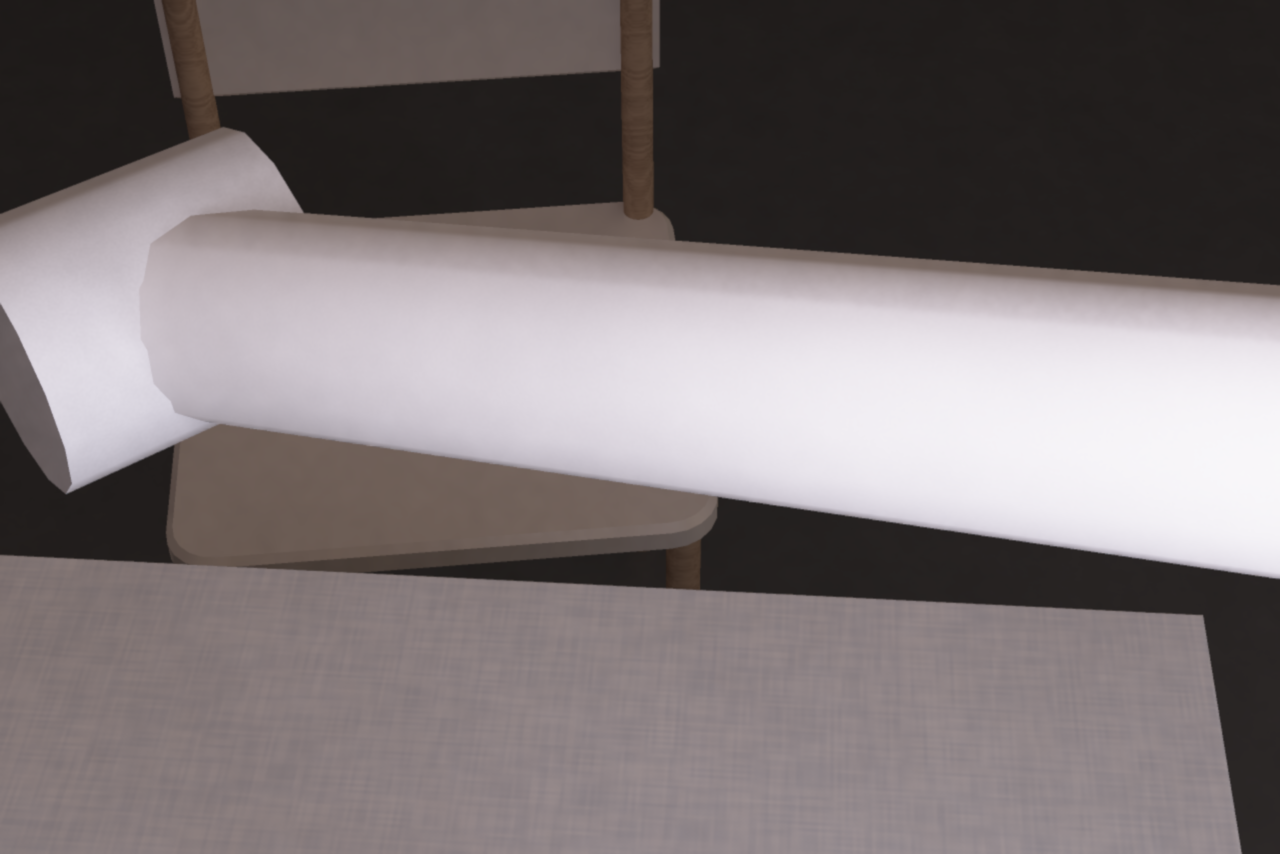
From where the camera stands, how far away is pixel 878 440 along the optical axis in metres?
0.394

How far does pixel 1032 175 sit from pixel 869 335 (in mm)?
2324

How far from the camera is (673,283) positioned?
1.389 feet

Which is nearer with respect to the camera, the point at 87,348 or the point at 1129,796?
the point at 87,348

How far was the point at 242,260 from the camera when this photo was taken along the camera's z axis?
0.480 meters

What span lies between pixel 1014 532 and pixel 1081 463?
27 millimetres

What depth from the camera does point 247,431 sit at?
1669 millimetres

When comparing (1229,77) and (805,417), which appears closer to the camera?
(805,417)

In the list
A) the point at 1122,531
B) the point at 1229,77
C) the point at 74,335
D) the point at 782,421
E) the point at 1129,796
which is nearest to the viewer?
the point at 1122,531

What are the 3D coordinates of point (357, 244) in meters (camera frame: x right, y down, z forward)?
(-0.066, -0.043, 0.470)

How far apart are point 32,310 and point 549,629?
0.633m

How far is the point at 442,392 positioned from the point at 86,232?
110mm

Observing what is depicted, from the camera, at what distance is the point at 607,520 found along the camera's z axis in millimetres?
1595

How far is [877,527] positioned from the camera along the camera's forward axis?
2209mm

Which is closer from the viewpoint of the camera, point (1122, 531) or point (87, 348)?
point (1122, 531)

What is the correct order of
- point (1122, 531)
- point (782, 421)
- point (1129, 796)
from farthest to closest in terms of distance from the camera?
point (1129, 796)
point (782, 421)
point (1122, 531)

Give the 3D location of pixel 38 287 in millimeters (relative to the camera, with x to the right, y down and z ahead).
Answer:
(-145, -34, 485)

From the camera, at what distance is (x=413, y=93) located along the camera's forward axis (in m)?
2.793

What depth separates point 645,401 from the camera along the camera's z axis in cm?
42.0

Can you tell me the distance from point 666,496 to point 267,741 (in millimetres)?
620

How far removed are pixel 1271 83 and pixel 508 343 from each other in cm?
256.4

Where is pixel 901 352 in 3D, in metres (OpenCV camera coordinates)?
(0.051, -0.014, 0.391)

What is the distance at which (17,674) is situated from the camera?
1.074 m
